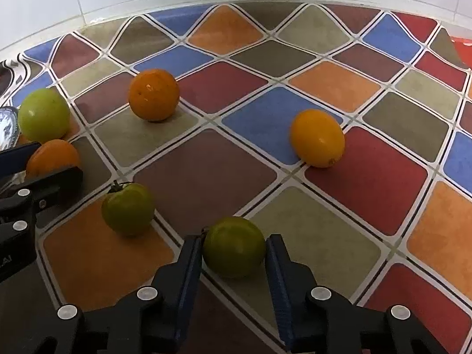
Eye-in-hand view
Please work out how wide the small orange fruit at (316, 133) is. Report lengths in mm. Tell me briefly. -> About 31 millimeters.
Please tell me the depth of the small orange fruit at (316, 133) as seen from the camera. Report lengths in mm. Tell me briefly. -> Maybe 151 millimeters.
